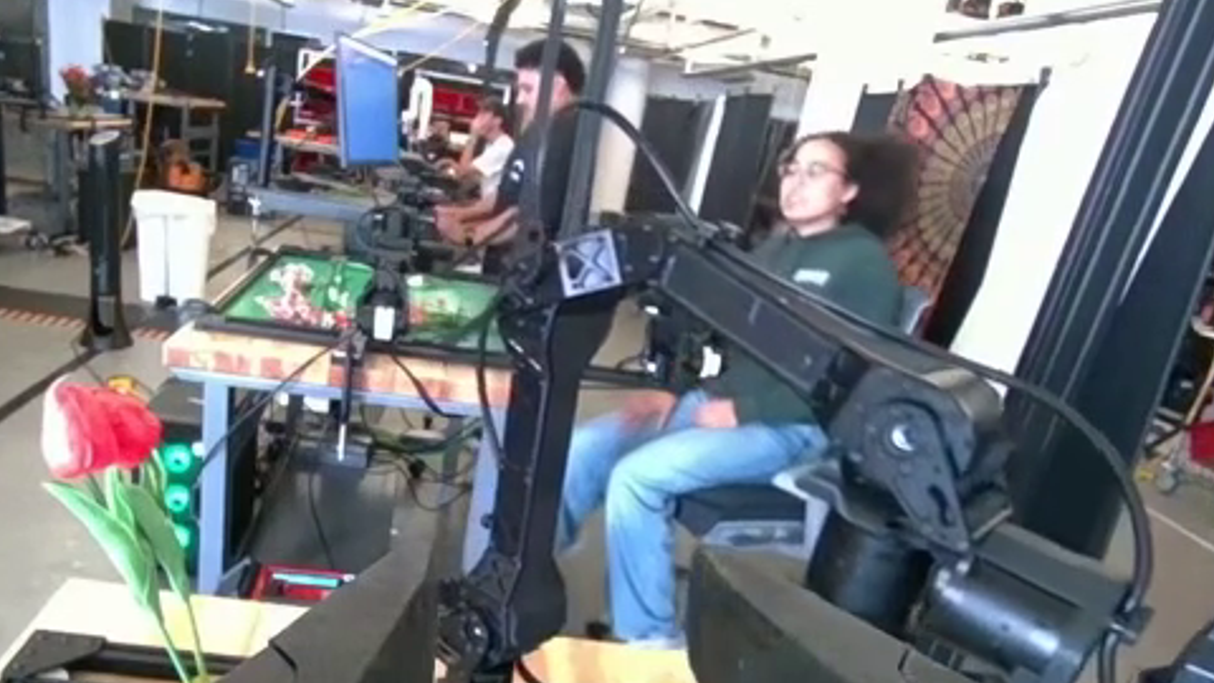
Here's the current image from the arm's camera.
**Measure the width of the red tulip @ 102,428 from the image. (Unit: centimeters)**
Around 5.4 centimeters, I'd say.

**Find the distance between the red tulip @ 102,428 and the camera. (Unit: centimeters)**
The red tulip @ 102,428 sits about 41.6 centimeters away.

